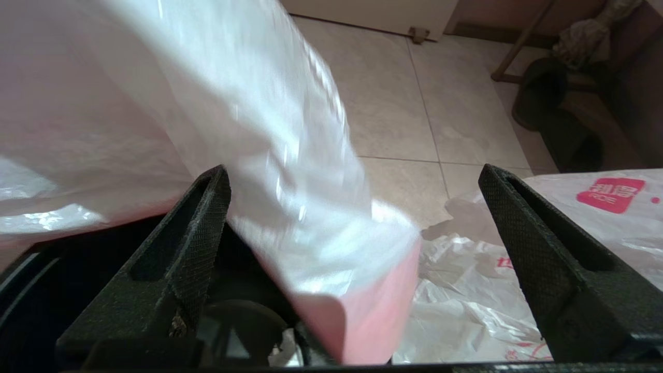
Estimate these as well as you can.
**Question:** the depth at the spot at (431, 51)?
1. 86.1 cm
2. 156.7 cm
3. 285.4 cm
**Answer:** 1

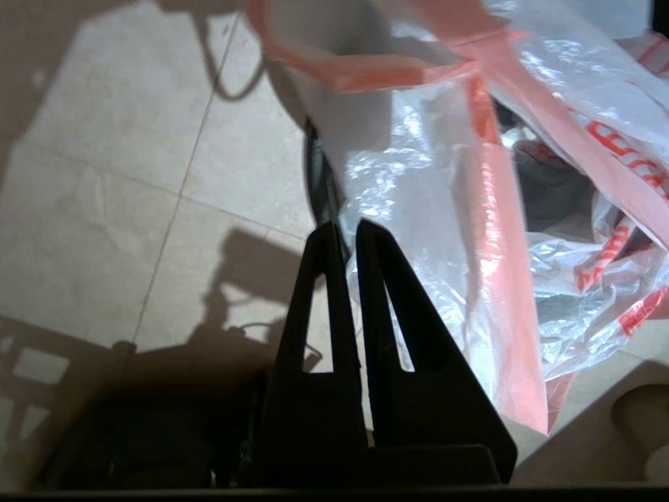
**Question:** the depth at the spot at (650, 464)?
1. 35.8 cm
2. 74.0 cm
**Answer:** 2

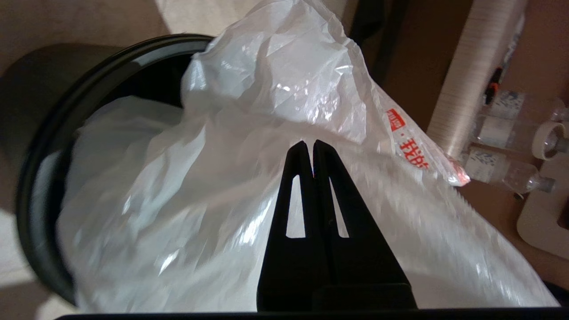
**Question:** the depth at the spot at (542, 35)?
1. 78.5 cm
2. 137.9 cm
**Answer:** 1

